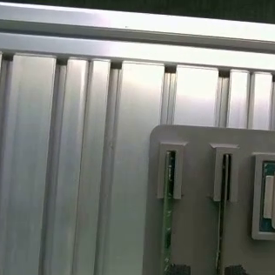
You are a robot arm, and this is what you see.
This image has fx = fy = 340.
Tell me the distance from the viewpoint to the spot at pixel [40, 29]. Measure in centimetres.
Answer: approx. 27.0 cm
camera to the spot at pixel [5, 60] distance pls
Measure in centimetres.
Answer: approx. 27.0 cm
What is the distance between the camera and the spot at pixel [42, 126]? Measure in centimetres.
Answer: approx. 26.0 cm
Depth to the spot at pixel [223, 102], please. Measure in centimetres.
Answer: approx. 25.0 cm
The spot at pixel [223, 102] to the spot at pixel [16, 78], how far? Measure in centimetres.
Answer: approx. 15.1 cm
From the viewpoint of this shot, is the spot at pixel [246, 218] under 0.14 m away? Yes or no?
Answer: no
